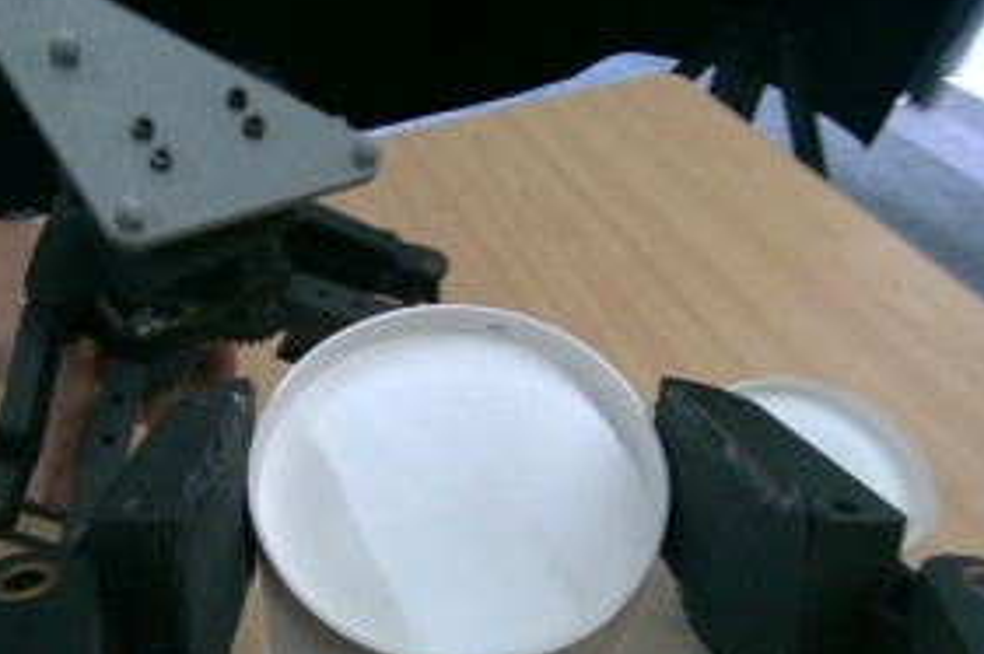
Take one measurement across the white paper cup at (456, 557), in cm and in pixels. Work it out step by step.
Physical size ≈ 4.2 cm
Endpoints: (267, 557), (653, 557)
Size in pixels = 653 - 267 = 386 px
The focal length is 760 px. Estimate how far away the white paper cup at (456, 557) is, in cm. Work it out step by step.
Depth = focal length · physical size / size in pixels = 760 · 4.2 / 386 = 8.3 cm
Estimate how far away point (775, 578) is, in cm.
7.3
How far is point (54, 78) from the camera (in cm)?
14.9
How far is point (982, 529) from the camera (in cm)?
35.9
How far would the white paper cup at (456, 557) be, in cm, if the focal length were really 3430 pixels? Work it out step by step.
Depth = focal length · physical size / size in pixels = 3430 · 4.2 / 386 = 37.3 cm
